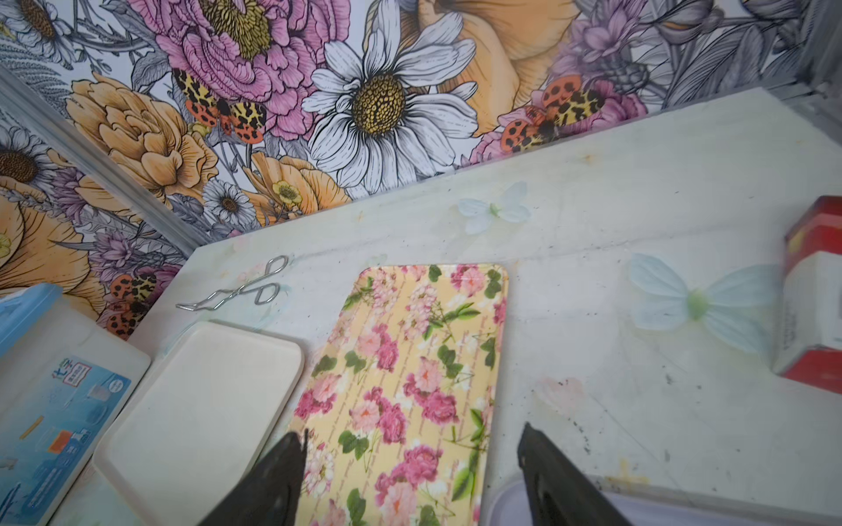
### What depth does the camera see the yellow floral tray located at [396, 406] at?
Approximately 301 millimetres

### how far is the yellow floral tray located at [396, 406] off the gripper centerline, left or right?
19 millimetres to the left

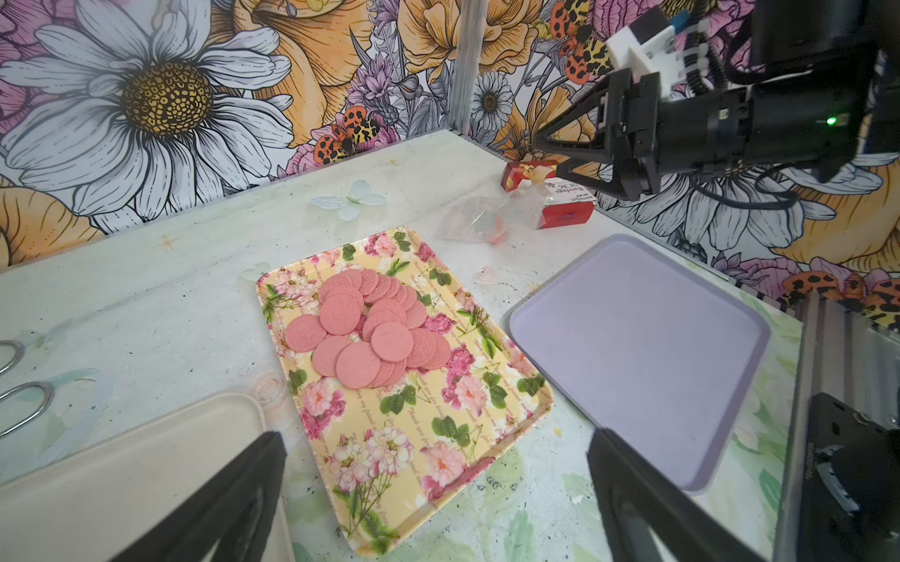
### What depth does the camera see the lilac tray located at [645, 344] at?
Approximately 381 millimetres

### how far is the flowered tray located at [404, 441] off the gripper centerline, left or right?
32 millimetres to the left

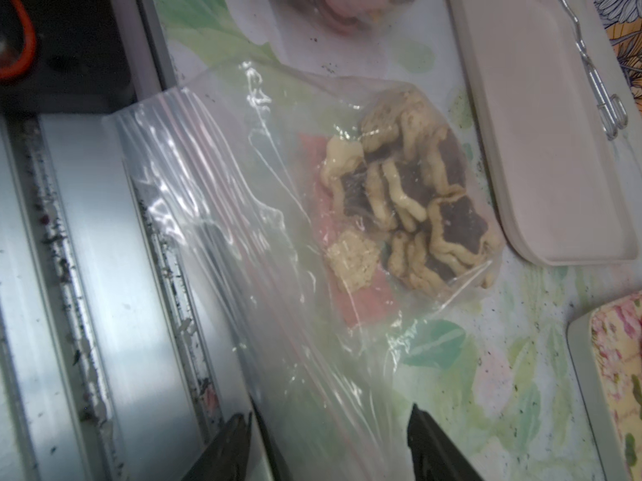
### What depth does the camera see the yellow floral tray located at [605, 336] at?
Approximately 240 millimetres

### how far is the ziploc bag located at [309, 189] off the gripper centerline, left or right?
12 millimetres to the left

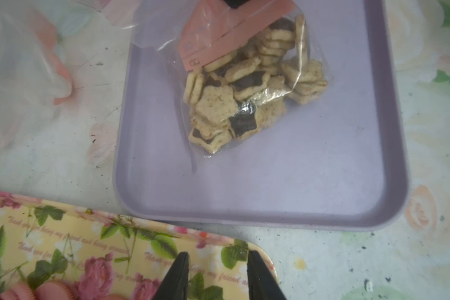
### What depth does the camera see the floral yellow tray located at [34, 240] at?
Approximately 162 millimetres

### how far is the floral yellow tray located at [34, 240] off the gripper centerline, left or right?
163 millimetres to the left

